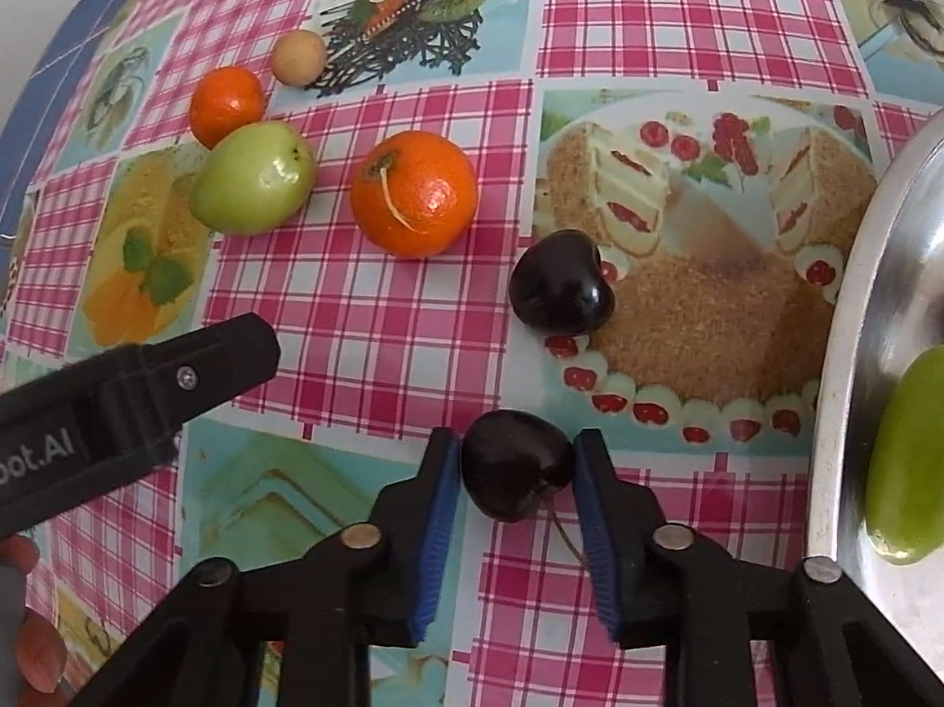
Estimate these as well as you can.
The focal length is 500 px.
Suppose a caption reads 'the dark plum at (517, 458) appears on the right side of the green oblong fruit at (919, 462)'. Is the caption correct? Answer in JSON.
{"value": "no"}
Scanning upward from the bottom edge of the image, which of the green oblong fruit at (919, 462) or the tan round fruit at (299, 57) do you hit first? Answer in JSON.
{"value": "the green oblong fruit"}
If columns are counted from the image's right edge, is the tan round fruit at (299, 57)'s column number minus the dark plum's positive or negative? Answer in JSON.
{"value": "positive"}
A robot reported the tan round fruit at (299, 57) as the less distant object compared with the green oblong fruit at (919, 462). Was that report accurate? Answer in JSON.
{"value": "no"}
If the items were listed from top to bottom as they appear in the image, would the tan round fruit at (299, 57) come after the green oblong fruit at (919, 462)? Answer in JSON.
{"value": "no"}
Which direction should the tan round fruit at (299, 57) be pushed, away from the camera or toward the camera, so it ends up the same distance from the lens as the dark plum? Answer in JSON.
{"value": "toward the camera"}
